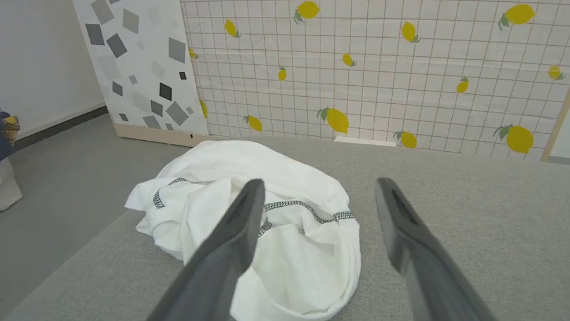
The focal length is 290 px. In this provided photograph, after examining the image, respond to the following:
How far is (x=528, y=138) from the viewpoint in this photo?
2.729ft

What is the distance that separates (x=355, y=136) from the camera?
1048 millimetres

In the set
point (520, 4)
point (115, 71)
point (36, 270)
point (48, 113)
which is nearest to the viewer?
point (520, 4)

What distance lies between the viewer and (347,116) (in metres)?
1.031

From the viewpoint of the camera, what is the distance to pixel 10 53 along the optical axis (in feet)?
4.410

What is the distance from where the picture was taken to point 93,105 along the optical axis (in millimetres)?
1747

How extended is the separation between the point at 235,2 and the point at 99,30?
2.095 ft

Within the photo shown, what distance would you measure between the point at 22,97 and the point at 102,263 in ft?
5.198

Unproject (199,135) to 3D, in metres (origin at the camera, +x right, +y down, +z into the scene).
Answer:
(-0.383, -0.113, 1.317)

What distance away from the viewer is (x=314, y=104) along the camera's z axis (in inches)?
41.61

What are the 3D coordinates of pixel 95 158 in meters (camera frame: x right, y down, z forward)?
(-0.865, -0.009, 1.363)

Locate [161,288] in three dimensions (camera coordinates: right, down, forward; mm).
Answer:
(-120, 125, 283)

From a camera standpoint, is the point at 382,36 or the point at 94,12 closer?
the point at 382,36

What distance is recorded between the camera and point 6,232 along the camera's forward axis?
961 mm

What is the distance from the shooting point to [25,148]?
1.513m

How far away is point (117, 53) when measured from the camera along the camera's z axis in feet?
4.095

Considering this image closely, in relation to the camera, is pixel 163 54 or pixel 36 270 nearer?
pixel 36 270

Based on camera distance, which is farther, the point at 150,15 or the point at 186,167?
the point at 150,15

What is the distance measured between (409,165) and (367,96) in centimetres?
58.7

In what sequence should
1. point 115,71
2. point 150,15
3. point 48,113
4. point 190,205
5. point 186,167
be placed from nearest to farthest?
point 190,205 → point 186,167 → point 150,15 → point 115,71 → point 48,113

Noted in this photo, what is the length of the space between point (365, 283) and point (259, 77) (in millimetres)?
947

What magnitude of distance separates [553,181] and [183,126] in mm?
1292

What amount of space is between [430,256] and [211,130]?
1270mm
